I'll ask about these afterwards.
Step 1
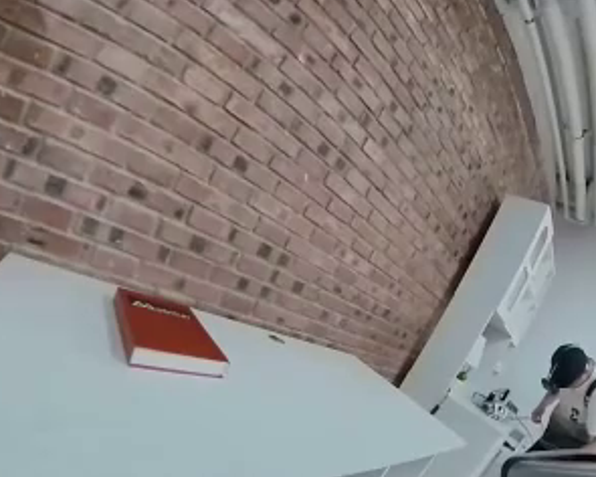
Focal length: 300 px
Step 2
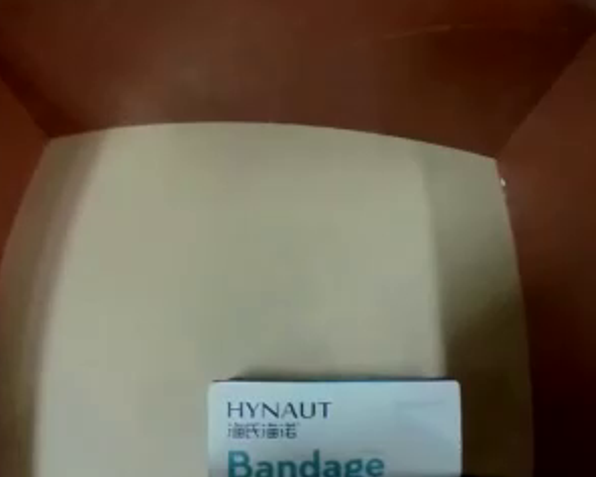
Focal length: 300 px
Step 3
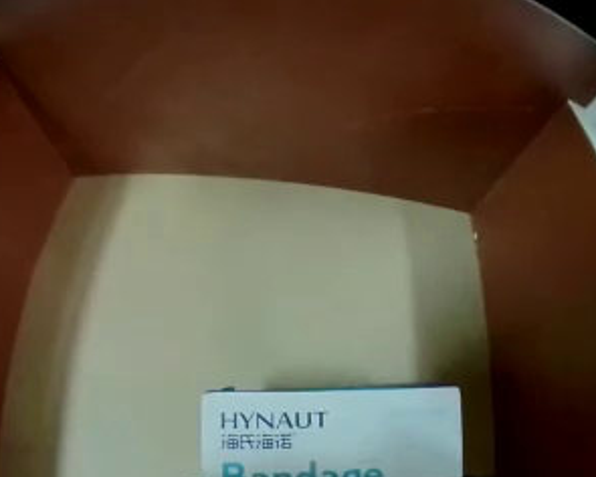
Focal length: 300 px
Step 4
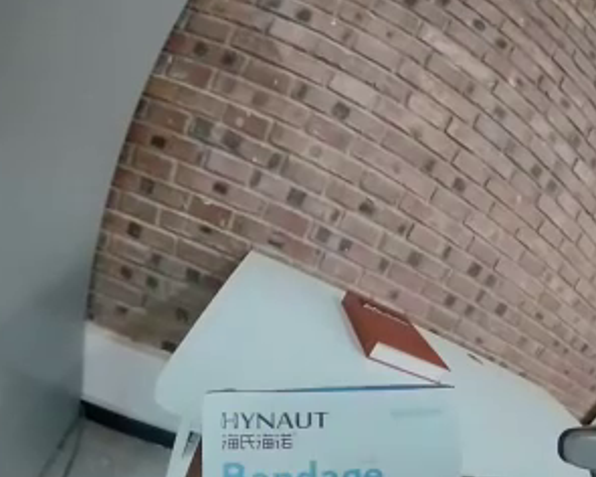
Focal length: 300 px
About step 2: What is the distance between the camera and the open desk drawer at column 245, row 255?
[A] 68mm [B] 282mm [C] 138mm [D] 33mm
C
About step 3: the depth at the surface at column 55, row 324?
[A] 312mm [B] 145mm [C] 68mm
B
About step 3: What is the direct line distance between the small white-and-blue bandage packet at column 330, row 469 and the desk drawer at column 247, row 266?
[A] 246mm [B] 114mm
B
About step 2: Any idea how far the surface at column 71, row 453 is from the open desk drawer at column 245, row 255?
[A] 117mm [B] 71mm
A
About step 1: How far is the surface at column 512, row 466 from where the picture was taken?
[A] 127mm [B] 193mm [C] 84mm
A
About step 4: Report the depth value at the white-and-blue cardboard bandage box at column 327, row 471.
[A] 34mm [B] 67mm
B
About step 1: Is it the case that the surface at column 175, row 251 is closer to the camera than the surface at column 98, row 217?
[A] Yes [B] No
B
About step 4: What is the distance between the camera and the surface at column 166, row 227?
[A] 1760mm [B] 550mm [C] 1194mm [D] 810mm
D
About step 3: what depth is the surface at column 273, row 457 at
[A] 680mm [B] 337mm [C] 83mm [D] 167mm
C
